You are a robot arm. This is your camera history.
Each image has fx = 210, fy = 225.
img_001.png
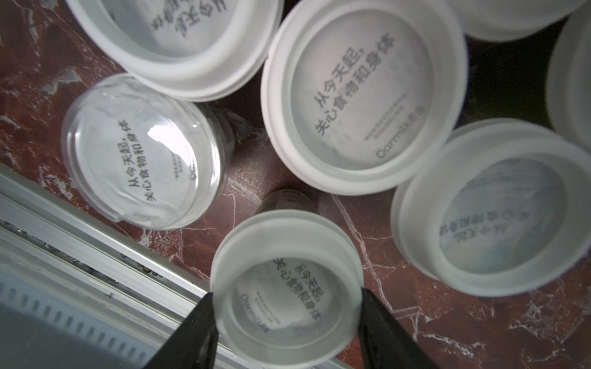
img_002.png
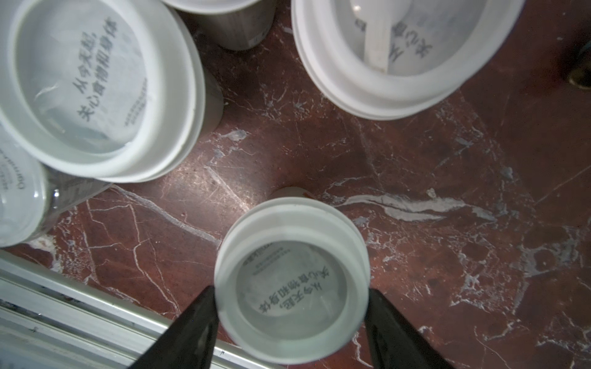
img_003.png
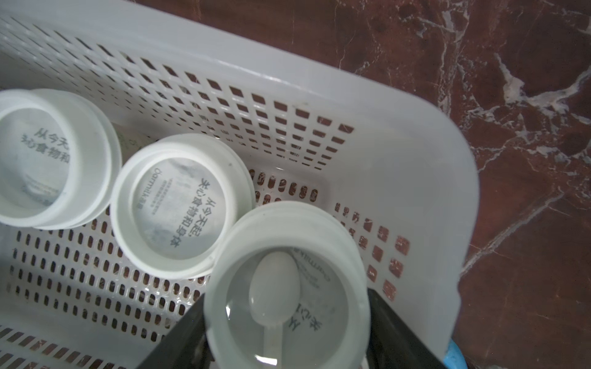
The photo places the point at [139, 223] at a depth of 11 centimeters.
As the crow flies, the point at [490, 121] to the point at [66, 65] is 31 centimeters.
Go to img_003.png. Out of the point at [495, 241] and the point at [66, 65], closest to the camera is the point at [66, 65].
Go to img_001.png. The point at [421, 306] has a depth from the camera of 19 centimeters.
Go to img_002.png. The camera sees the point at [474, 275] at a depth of 17 centimeters.
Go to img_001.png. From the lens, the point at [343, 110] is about 8 centimeters away.
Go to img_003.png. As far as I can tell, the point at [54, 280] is 19 centimeters from the camera.
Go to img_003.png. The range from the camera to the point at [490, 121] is 18 centimeters.
